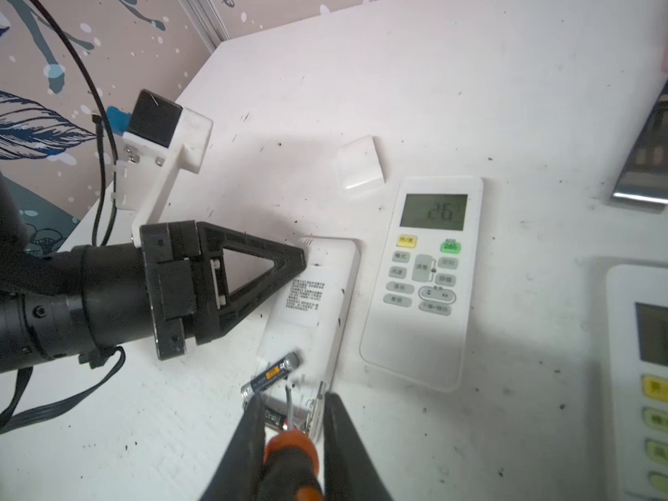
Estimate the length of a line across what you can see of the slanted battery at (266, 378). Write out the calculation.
True size ≈ 4.7 cm
Edge pixels: (242, 396), (298, 356)
Size in the image = √((298 − 242)² + (396 − 356)²) = 69 px
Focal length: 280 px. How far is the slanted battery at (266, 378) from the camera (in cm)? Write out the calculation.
Depth = focal length × true size / size in the image = 280 × 4.7 / 69 = 19.1 cm
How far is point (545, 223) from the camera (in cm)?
17.1
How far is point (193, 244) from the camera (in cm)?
15.5
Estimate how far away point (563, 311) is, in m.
0.148
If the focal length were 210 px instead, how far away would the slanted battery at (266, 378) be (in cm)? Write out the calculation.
Depth = focal length × true size / size in the image = 210 × 4.7 / 69 = 14.3 cm
